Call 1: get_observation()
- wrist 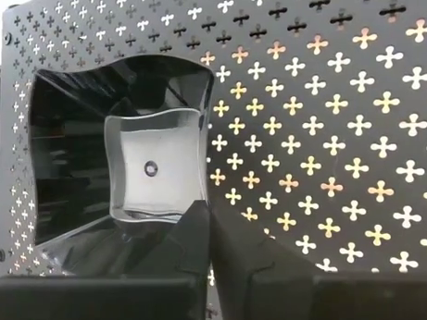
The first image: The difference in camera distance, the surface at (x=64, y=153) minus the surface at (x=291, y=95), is 3.2 cm.
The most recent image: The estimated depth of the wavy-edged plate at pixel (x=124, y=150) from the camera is 16.7 cm.
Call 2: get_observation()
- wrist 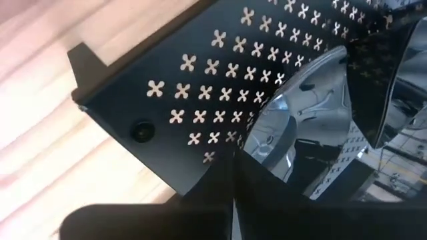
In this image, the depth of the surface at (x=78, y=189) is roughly 22.6 cm.
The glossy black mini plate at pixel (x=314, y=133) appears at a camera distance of 13.0 cm.
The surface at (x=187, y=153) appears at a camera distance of 10.4 cm.
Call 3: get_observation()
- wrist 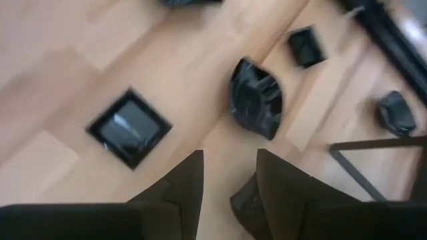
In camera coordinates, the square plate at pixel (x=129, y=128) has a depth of 23.0 cm.
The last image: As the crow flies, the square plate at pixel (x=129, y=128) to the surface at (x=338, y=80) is 36.0 cm.
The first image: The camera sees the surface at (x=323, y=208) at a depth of 12.3 cm.
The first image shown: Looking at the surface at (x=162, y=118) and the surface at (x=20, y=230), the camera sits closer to the surface at (x=162, y=118).
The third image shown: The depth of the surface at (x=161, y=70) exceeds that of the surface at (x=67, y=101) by 4.3 cm.
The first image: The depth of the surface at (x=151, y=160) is 16.1 cm.
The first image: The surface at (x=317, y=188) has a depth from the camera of 12.3 cm.
